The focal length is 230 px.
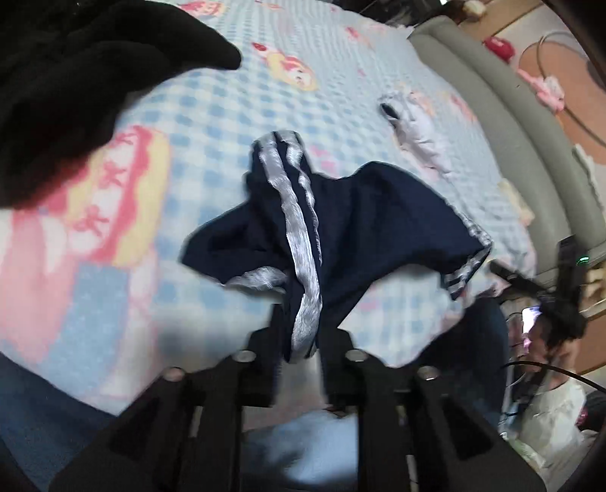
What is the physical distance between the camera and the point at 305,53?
347 millimetres

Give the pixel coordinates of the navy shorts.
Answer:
[378,215]

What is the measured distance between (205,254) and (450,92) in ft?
3.508

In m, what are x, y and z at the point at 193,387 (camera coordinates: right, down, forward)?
(-0.037, 0.048, 0.067)

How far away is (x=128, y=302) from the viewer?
0.091m

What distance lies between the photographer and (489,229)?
384 mm

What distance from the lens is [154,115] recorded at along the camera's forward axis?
0.463 ft

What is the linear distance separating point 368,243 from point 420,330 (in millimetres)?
142

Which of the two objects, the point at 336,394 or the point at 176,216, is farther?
the point at 176,216

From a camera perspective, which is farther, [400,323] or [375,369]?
[400,323]

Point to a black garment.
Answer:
(57,76)

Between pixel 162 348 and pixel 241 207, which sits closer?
pixel 162 348

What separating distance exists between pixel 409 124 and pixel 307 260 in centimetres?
36.6

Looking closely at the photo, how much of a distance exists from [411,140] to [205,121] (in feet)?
1.153

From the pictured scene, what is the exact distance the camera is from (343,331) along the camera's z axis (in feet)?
0.338

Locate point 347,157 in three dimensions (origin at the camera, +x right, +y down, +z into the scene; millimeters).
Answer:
(58, -111, 254)

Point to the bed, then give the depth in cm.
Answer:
(212, 113), 17.4 cm

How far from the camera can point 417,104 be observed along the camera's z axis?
373mm

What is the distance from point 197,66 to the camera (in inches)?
7.16

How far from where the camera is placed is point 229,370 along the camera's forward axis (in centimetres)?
7.1
